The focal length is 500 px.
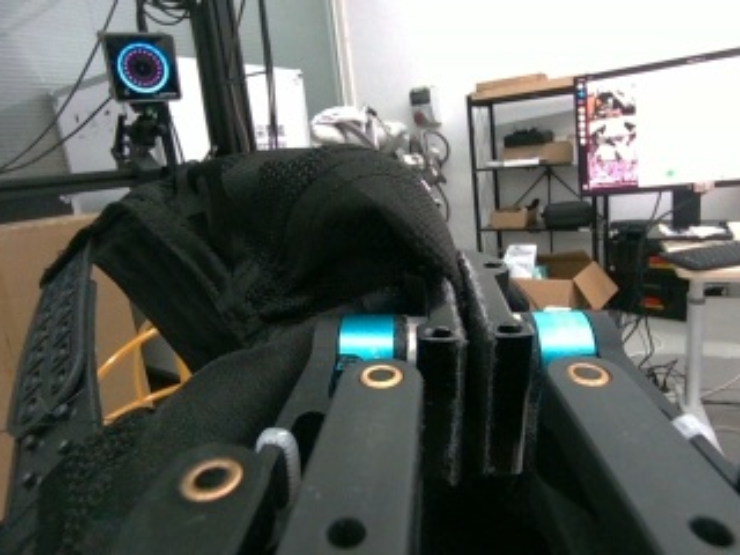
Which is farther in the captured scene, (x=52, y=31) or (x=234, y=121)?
(x=52, y=31)

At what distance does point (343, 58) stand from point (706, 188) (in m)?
2.77

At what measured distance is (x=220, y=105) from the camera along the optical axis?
1.22 metres

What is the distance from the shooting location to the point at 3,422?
1529mm

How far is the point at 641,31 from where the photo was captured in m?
2.47

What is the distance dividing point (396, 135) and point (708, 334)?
2.11m

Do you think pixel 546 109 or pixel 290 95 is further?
pixel 546 109

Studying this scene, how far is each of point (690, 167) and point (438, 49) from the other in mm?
2179

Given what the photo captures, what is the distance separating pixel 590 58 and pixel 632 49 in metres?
0.21

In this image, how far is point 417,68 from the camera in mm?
3277

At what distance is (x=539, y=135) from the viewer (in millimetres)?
2821

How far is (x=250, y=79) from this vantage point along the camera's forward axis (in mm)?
1415

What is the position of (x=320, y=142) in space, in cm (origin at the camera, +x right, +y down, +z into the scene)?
(-26.4, -73.1, 273.2)

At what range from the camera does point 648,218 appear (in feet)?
8.54

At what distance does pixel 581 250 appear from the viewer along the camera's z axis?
276.7 centimetres

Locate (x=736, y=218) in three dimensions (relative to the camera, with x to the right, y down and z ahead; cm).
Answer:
(166.1, -26.8, 216.2)
